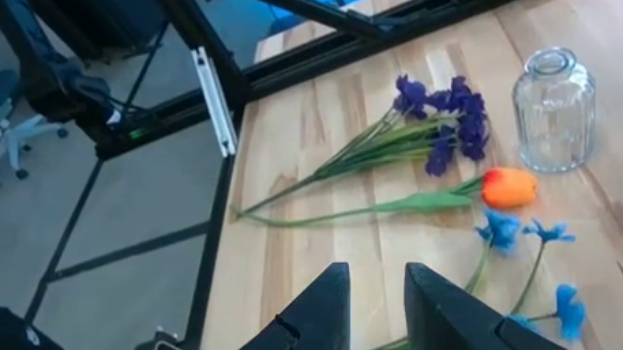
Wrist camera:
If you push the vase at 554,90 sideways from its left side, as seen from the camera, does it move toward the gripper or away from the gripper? away from the gripper
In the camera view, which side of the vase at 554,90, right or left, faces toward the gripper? left
